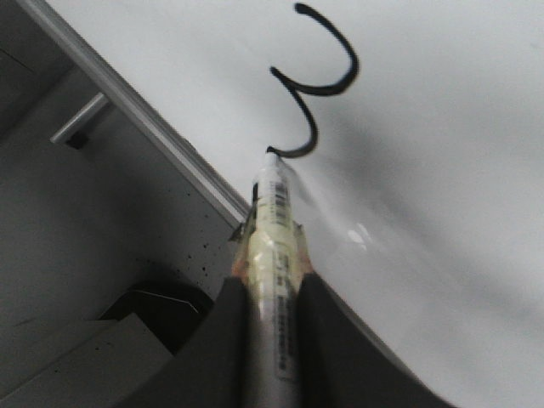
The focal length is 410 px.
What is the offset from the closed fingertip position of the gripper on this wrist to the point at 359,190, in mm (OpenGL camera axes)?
(32, 34, -45)

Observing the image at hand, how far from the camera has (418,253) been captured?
0.517 feet

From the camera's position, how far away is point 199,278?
3.504 feet

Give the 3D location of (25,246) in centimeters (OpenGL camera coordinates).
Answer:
(-68.4, -13.9, -114.8)

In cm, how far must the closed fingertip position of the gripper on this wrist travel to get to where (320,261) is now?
8.3

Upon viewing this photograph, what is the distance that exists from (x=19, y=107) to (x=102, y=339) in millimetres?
795

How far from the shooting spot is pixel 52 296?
111.1cm

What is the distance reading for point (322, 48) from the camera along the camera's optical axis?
0.143m

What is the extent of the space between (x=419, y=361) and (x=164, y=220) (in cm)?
99.1

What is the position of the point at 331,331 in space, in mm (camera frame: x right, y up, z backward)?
(11, -28, -84)

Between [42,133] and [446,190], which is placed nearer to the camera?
[446,190]

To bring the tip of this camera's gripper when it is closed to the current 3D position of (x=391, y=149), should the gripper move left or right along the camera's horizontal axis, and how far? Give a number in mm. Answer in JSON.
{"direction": "right", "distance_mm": 39}

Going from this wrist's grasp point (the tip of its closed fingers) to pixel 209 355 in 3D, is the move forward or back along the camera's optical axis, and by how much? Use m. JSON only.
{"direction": "back", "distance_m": 0.041}

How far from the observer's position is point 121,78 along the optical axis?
23.3 cm

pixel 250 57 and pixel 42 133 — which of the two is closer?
pixel 250 57

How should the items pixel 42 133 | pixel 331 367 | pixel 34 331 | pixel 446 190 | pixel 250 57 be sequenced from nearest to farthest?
pixel 331 367 → pixel 446 190 → pixel 250 57 → pixel 34 331 → pixel 42 133

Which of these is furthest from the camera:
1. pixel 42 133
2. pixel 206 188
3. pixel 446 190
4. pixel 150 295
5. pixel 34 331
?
pixel 42 133

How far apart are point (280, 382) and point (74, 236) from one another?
1.181 m

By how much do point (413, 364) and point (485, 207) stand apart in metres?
0.093

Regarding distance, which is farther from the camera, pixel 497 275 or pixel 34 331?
pixel 34 331

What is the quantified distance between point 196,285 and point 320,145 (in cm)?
96.1

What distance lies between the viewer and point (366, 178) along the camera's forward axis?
0.157m

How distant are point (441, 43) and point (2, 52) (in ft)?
3.865

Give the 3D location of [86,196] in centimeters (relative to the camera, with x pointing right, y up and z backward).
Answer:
(-52.1, -0.4, -115.4)

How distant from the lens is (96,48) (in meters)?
0.235

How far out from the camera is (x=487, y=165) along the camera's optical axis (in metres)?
0.125

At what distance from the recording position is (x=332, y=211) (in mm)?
177
